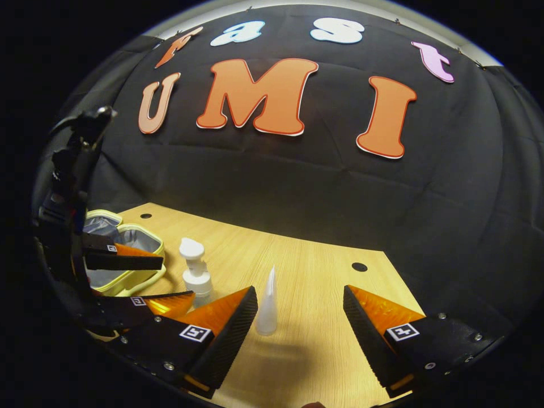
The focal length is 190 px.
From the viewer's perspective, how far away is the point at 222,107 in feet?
1.71

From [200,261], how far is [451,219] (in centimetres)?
85.3

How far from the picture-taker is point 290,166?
0.55 metres

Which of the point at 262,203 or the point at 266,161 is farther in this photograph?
the point at 262,203

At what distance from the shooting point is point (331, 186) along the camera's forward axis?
55.1cm

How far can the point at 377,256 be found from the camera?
0.56 metres

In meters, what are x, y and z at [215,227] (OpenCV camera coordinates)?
(-0.218, 0.099, 0.665)

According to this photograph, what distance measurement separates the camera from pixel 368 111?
43.2 centimetres

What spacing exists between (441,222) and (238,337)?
0.80m

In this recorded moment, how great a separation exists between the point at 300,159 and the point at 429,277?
848mm

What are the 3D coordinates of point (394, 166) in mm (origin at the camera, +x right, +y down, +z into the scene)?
(382, -141, 474)

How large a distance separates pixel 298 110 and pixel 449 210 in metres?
0.70

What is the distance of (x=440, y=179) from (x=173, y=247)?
3.073ft

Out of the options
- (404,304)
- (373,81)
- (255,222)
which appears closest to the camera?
(404,304)

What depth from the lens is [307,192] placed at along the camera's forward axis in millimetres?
577

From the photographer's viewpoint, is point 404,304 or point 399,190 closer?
point 404,304

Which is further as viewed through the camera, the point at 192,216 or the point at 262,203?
the point at 192,216

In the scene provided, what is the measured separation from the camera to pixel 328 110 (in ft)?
1.51

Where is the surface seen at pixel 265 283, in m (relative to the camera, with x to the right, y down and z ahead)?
(-0.021, 0.217, 0.404)

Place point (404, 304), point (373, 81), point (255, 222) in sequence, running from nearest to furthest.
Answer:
point (404, 304)
point (373, 81)
point (255, 222)

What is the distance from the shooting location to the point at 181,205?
715 mm

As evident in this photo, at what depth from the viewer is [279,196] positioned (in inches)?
23.84

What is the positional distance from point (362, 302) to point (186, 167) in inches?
27.82
